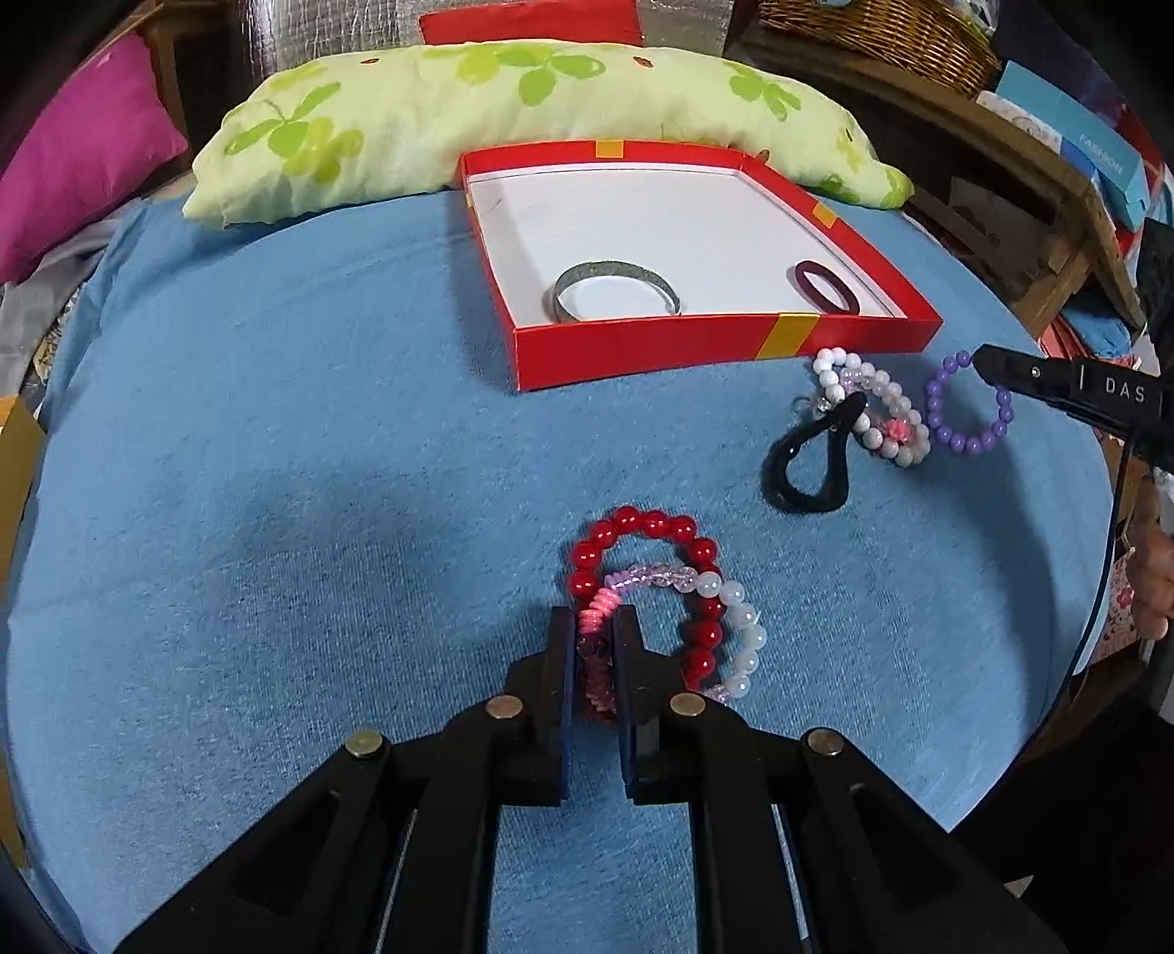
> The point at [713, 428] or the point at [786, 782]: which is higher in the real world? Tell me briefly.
It's the point at [786, 782].
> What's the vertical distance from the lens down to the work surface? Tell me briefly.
The camera is at 13.4 centimeters.
